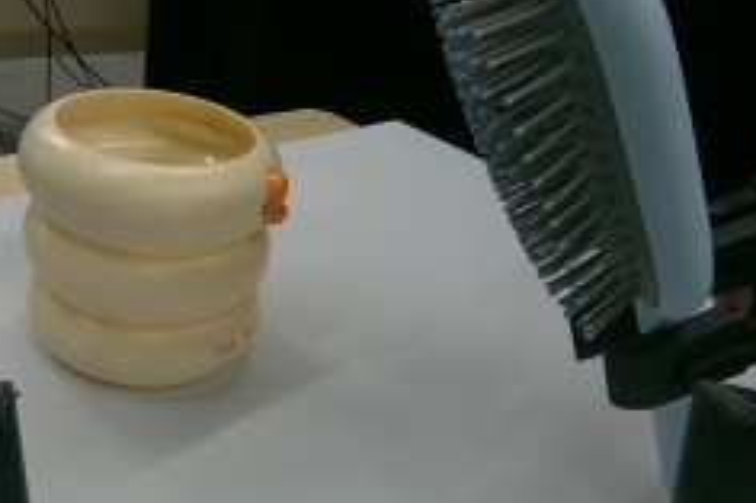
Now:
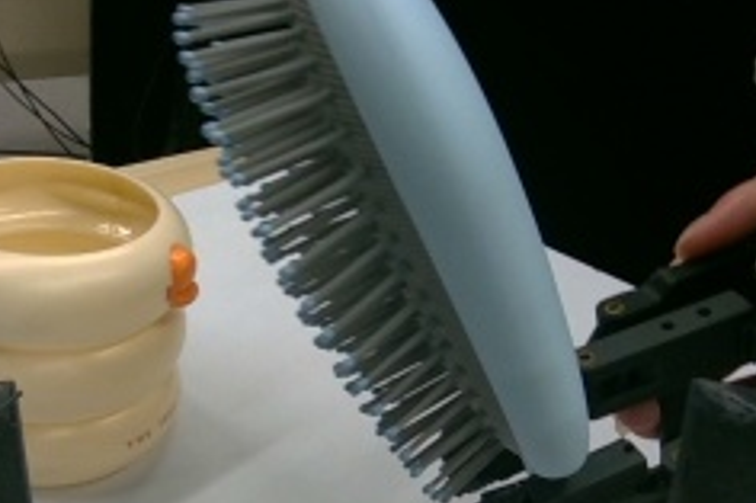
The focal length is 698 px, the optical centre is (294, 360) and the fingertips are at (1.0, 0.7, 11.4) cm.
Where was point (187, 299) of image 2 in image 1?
[278, 218]
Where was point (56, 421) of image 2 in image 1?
[154, 324]
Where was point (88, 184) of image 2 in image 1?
[184, 117]
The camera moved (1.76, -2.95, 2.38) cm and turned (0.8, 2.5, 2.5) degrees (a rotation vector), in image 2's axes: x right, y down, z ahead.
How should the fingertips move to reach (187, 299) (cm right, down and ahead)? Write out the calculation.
Same point in image 1: (278, 218)
Lens distortion: small
Corrected for the turn = (278, 218) rotated by (-0.8, -2.5, -2.5) degrees = (242, 229)
Shift in y = 229 − 299 = -70 px
Pixels from centre = 229 − 360 = -131 px
Depth = (focal length × move down − pixels from centre × move ahead) / shift = (698 × (-2.95) − (-131) × 2.38) / (-70) = (-2059.1 − (-311.78)) / (-70) = -1747.32 / (-70) = 25.0 cm
Right of the camera = (x − centre x) × depth / focal length = (187 − 294) × 25.0 / 698 = -3.8 cm
Down from the camera = (y − centre y) × depth / focal length = (299 − 360) × 25.0 / 698 = -2.2 cm
From the fingertips = (right, down, depth) − fingertips = (-3.8, -2.2, 25.0) − (1.0, 0.7, 11.4) = (-4.8, -2.9, 13.6) cm
Is that point where the fingertips would close? no
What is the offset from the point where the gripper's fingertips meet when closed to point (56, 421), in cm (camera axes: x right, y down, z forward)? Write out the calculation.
Same point in image 1: (154, 324)
Lens distortion: small
Corrected for the turn = (154, 324) rotated by (-0.8, -2.5, -2.5) degrees = (121, 340)
Shift in y = 340 − 421 = -81 px
Pixels from centre = 340 − 360 = -20 px
Depth = (focal length × move down − pixels from centre × move ahead) / shift = (698 × (-2.95) − (-20) × 2.38) / (-81) = (-2059.1 − (-47.6)) / (-81) = -2011.5 / (-81) = 24.8 cm
Right of the camera = (x − centre x) × depth / focal length = (56 − 294) × 24.8 / 698 = -8.5 cm
Down from the camera = (y − centre y) × depth / focal length = (421 − 360) × 24.8 / 698 = 2.2 cm
From the fingertips = (right, down, depth) − fingertips = (-8.5, 2.2, 24.8) − (1.0, 0.7, 11.4) = (-9.5, 1.5, 13.4) cm
Is that point where the fingertips would close? no
